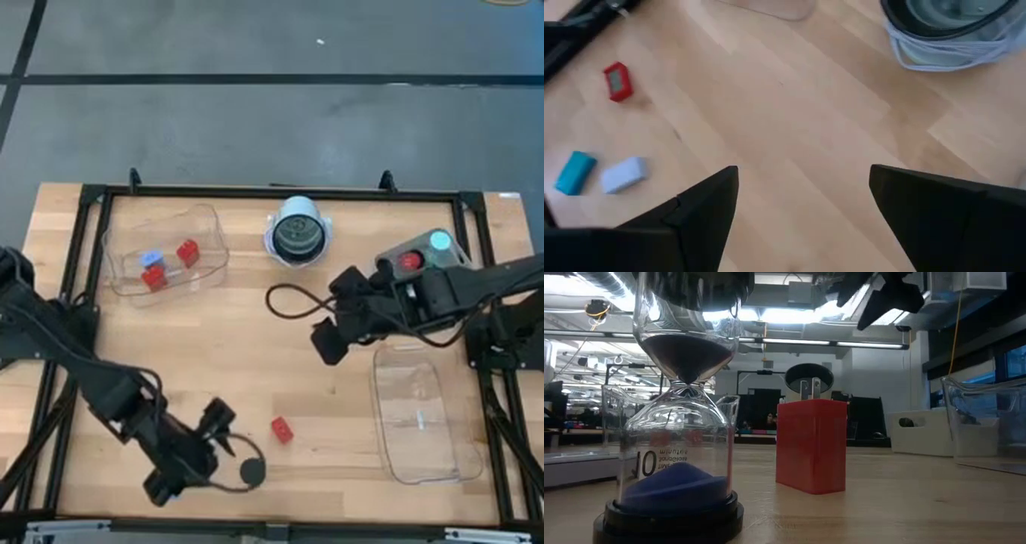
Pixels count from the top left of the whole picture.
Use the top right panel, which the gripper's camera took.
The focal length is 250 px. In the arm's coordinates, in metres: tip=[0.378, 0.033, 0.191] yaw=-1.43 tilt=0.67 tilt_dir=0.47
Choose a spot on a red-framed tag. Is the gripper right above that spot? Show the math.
Red-framed tag: at (617, 80)
Going straight down, the gripper lands at: (835, 194)
Error right in the picture ~ -0.347 m
Error up in the picture ~ 0.188 m
Picture right, in the arm's axes = (cos(yaw), sin(yaw)) = (cos(-1.43), sin(-1.43)) = (0.140, -0.990)
Picture up, in the arm's axes = (-sin(yaw), cos(yaw)) = (0.990, 0.140)
Move = error right * picture right + error up * picture up = -0.347 * (0.140, -0.990) + 0.188 * (0.990, 0.140) = (0.138, 0.370) m
Goal = tip + move = (0.378, 0.033) + (0.138, 0.370) = (0.516, 0.403) m
Length of the move = sqrt(0.138**2 + 0.370**2) = 0.395 m
Lined up (within 0.02 m)? 0.395 >= 0.02, so no
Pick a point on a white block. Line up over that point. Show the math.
White block: at (623, 174)
Going straight down, the gripper lands at: (835, 194)
Error right in the picture ~ -0.300 m
Error up in the picture ~ 0.030 m
Picture right, in the arm's axes = (cos(yaw), sin(yaw)) = (cos(-1.43), sin(-1.43)) = (0.140, -0.990)
Picture up, in the arm's axes = (-sin(yaw), cos(yaw)) = (0.990, 0.140)
Move = error right * picture right + error up * picture up = -0.300 * (0.140, -0.990) + 0.030 * (0.990, 0.140) = (-0.012, 0.301) m
Goal = tip + move = (0.378, 0.033) + (-0.012, 0.301) = (0.366, 0.334) m
Length of the move = sqrt((-0.012)**2 + 0.301**2) = 0.301 m
Lined up to begin with (within 0.02 m)? 0.301 >= 0.02, so no
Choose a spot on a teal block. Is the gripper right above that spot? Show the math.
Teal block: at (576, 173)
Going straight down, the gripper lands at: (835, 194)
Error right in the picture ~ -0.387 m
Error up in the picture ~ 0.034 m
Picture right, in the arm's axes = (cos(yaw), sin(yaw)) = (cos(-1.43), sin(-1.43)) = (0.140, -0.990)
Picture up, in the arm's axes = (-sin(yaw), cos(yaw)) = (0.990, 0.140)
Move = error right * picture right + error up * picture up = -0.387 * (0.140, -0.990) + 0.034 * (0.990, 0.140) = (-0.021, 0.388) m
Goal = tip + move = (0.378, 0.033) + (-0.021, 0.388) = (0.357, 0.421) m
Length of the move = sqrt((-0.021)**2 + 0.388**2) = 0.389 m
Lined up (within 0.02 m)? 0.389 >= 0.02, so no
